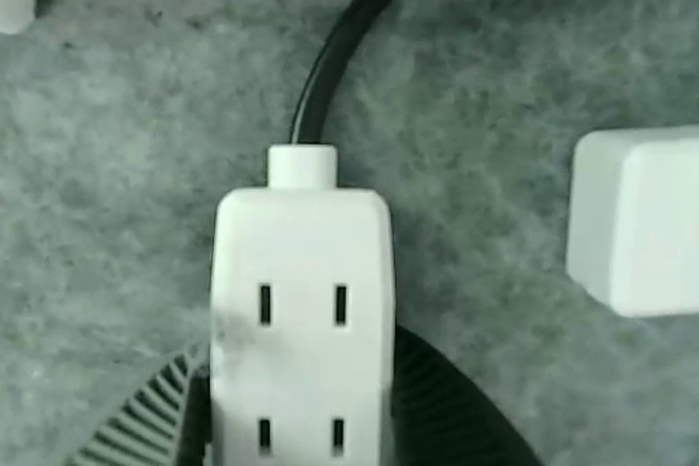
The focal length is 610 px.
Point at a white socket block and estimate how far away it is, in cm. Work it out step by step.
Pixel: (656, 248)
Endpoints: (656, 130), (656, 315)
Size in pixels = 315 - 130 = 185 px
Real size ~ 3.2 cm
Distance = focal length * real size / size in pixels = 610 * 3.2 / 185 = 10.6 cm
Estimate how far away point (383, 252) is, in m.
0.10
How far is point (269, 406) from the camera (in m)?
0.10
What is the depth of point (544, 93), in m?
0.12
